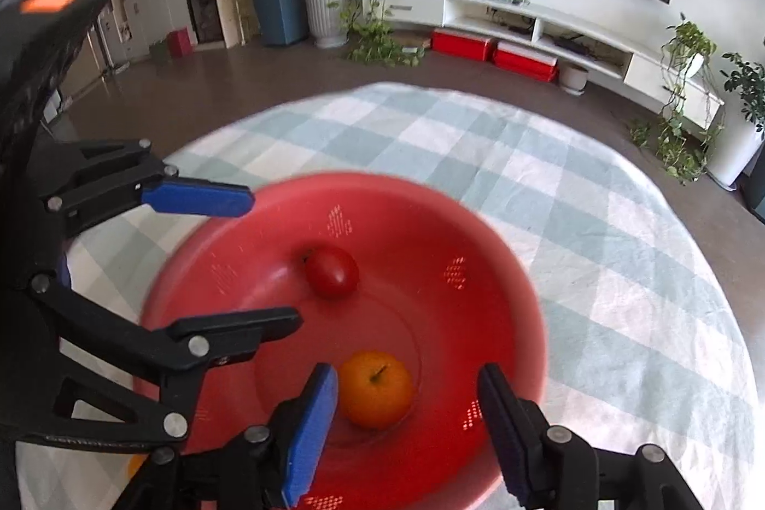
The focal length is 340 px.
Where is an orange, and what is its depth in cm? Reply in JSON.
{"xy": [376, 389], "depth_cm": 14.9}
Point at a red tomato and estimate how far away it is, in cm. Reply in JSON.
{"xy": [330, 270], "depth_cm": 19.3}
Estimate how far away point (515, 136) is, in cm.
32.1
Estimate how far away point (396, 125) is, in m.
0.322
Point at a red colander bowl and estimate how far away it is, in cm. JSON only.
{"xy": [514, 300], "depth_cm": 15.0}
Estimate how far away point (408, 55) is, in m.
1.528
